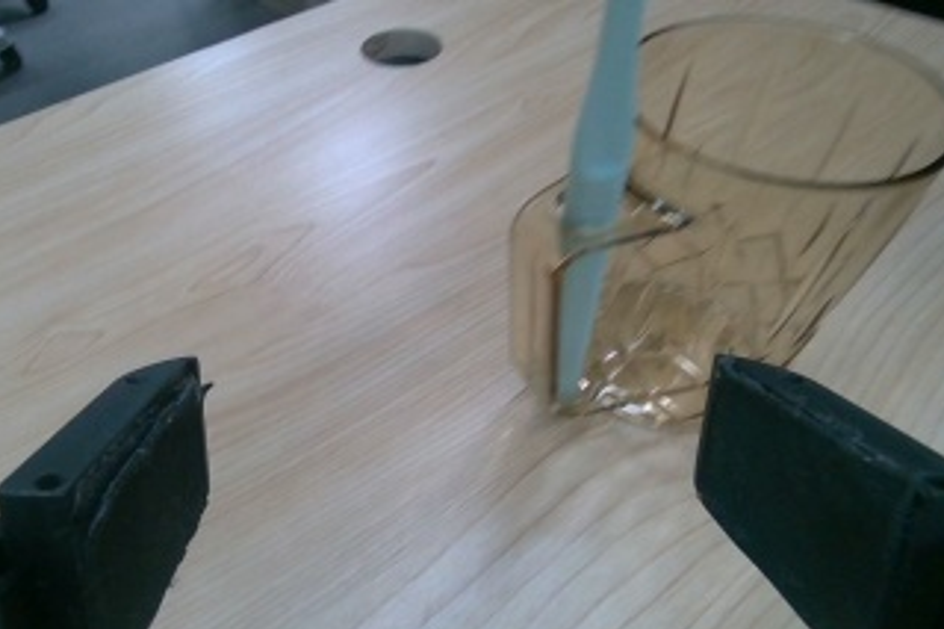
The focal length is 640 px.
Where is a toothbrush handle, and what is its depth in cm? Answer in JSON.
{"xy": [597, 190], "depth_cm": 13.7}
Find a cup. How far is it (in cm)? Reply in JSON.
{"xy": [777, 208], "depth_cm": 13.5}
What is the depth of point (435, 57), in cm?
37.6
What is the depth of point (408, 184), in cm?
29.7
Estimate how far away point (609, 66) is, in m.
0.117
